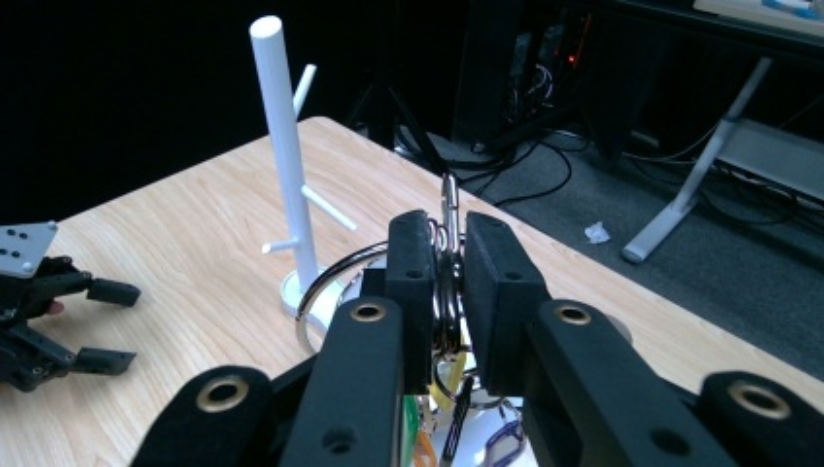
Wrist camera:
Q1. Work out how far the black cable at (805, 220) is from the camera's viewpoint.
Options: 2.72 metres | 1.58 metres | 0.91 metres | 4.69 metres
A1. 1.58 metres

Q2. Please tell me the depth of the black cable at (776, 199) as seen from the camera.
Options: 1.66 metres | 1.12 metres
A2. 1.66 metres

